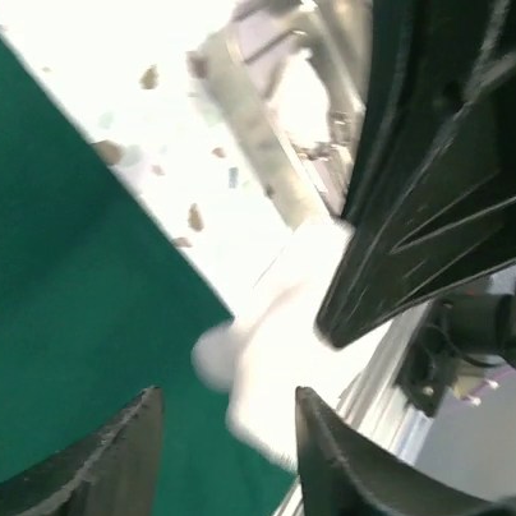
**Give the lateral move that would center the gripper on the dark green cloth at (14, 294).**
I'd say 11.9 centimetres left.

**How far is the dark green cloth at (14, 294) beyond where the jaws currently end, along the gripper axis?**
Approximately 10.1 centimetres.

